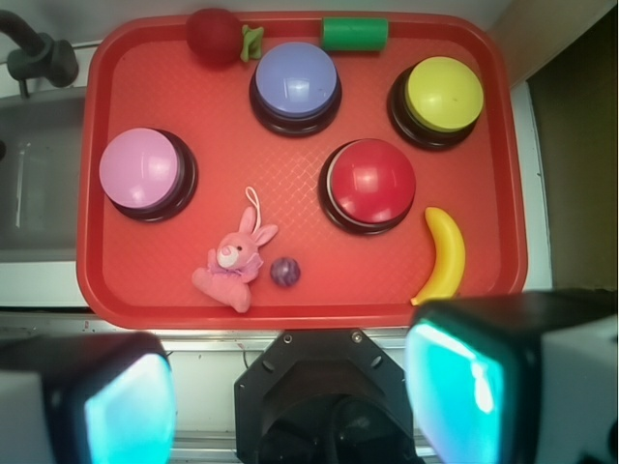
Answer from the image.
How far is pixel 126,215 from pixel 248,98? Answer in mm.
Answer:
~156 mm
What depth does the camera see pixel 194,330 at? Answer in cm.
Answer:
~28.0 cm
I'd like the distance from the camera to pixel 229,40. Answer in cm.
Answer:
~27.5 cm
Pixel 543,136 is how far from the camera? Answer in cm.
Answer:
~29.4 cm
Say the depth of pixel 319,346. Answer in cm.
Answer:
~25.8 cm
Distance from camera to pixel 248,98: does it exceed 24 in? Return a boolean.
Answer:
false
